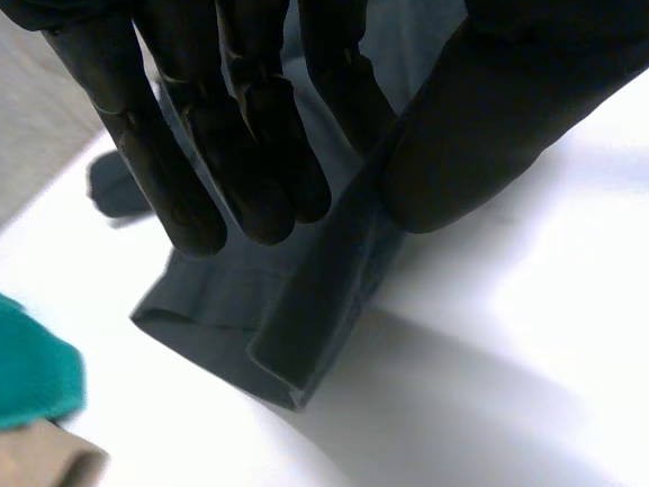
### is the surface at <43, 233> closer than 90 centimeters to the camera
Yes

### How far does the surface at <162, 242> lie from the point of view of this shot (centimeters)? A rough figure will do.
About 37 centimeters

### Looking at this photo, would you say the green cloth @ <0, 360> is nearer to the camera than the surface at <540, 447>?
No

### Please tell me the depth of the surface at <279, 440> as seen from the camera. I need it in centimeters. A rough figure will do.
About 21 centimeters

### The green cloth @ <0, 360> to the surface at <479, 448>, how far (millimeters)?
About 295 millimeters

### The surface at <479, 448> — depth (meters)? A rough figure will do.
About 0.19 meters

